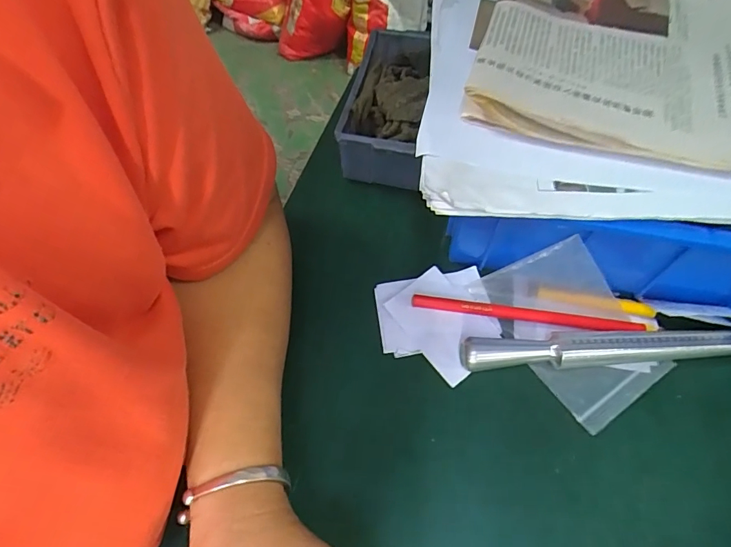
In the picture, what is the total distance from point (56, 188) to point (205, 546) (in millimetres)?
146

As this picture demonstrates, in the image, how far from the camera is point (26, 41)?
103 mm

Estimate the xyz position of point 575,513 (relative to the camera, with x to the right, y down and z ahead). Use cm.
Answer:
(12.0, 13.7, 24.8)

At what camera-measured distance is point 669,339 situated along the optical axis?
0.28 metres

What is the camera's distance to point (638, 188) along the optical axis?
0.808ft

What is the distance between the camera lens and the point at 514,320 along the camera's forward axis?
1.000ft

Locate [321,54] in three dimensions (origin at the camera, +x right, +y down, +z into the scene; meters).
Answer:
(-0.199, -1.002, 1.985)

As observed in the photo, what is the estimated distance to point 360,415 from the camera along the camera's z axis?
277 mm

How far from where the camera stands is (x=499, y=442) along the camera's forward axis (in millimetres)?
268

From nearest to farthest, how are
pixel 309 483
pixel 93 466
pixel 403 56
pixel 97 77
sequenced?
pixel 97 77, pixel 93 466, pixel 309 483, pixel 403 56

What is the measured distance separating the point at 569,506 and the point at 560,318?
0.379 feet

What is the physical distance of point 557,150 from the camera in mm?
259

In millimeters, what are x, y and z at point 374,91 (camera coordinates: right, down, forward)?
(7, -148, 354)

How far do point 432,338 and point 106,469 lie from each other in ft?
0.67

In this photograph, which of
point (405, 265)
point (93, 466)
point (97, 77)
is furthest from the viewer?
point (405, 265)

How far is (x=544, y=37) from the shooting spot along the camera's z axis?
0.967 feet

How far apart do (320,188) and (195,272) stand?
160 mm

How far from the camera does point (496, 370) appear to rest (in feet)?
0.96

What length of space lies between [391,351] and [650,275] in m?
0.18

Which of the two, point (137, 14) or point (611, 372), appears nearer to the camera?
point (137, 14)

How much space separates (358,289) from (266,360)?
0.335ft

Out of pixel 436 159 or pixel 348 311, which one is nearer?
pixel 436 159

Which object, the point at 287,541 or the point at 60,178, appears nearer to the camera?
the point at 60,178
